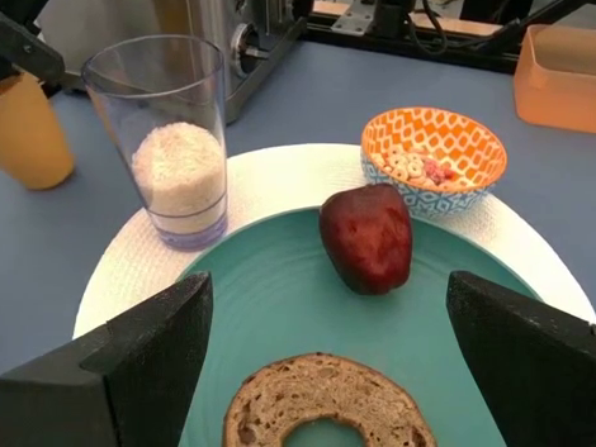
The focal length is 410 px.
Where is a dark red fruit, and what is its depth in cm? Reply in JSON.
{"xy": [369, 238], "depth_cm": 26.2}
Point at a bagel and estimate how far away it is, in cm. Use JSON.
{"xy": [323, 403], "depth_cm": 22.5}
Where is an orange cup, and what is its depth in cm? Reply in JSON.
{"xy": [8, 131], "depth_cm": 32.1}
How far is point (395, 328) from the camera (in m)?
0.285
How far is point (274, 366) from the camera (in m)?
0.239
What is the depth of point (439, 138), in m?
0.403
